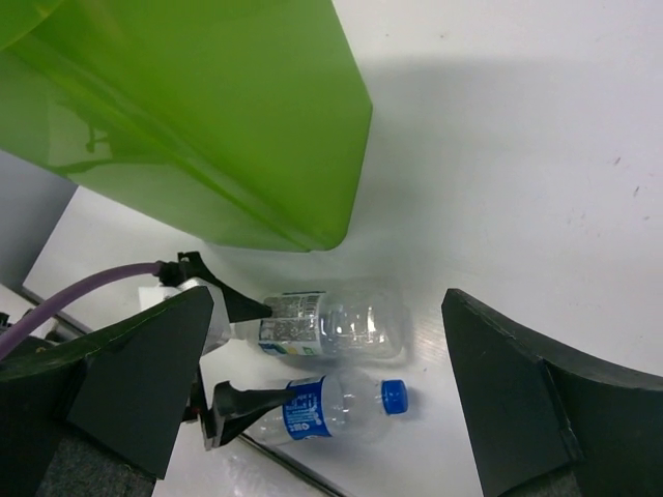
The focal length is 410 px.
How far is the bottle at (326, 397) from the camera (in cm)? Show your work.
Real size ≈ 5.3 cm
Opposite edges: (326, 375), (328, 435)
Size in the image = √((328 − 326)² + (435 − 375)²) = 60 px
Distance from the camera = focal length × real size ÷ size in the image = 410 × 5.3 ÷ 60 = 36.2 cm
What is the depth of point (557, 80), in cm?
45.5
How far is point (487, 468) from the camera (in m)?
0.104
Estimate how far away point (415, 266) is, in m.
0.444
